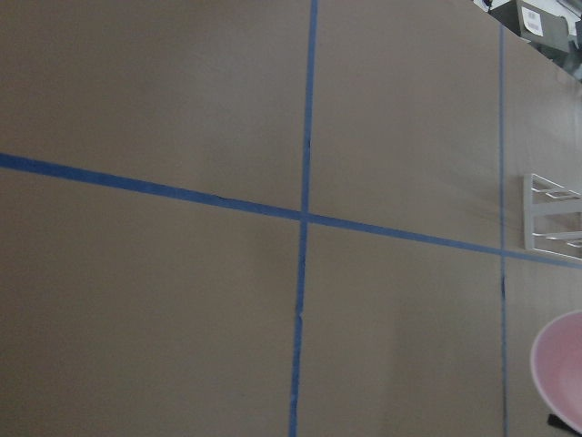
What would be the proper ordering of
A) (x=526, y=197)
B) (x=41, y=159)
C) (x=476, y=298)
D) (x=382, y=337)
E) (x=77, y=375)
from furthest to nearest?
(x=526, y=197), (x=476, y=298), (x=382, y=337), (x=41, y=159), (x=77, y=375)

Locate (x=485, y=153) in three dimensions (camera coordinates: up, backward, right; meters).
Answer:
(0.086, -0.536, 0.245)

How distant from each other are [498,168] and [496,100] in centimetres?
9.5

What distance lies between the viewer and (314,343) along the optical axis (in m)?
0.427

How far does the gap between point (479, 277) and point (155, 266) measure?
36.5cm

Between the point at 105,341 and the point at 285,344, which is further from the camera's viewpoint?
the point at 285,344

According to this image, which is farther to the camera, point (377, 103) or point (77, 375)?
point (377, 103)

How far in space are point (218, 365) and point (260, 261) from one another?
107 millimetres

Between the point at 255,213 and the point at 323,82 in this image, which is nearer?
the point at 255,213

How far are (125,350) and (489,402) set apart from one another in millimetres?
389

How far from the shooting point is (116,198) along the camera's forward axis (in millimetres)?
407

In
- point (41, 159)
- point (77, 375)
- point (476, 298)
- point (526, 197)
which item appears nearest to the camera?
point (77, 375)

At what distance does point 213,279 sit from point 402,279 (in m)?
0.206

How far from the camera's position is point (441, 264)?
485 millimetres

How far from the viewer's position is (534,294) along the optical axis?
20.44 inches

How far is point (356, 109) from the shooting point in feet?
1.630

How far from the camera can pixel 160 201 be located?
0.418 metres

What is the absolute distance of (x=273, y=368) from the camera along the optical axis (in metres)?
0.412

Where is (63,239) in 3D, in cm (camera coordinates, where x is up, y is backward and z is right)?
(-1.7, -38.7, -20.9)

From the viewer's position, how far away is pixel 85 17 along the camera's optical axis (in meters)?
0.435

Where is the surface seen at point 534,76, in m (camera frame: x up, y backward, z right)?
(0.203, -0.590, 0.340)

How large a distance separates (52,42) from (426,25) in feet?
1.450

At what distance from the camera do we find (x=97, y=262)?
392mm
